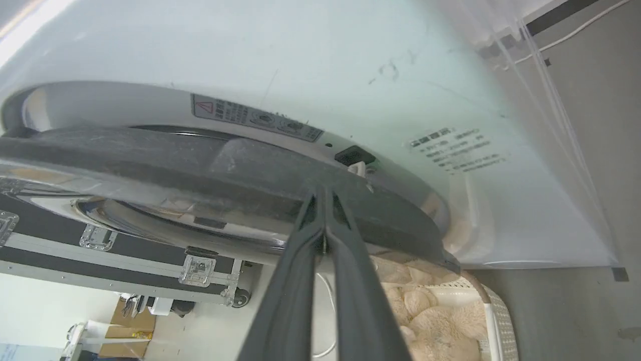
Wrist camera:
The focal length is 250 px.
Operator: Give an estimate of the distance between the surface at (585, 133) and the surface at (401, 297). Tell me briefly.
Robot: 0.475 m
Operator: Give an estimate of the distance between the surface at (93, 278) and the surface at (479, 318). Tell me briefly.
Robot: 1.118 m
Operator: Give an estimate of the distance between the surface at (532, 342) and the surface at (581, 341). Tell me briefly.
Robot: 0.069 m
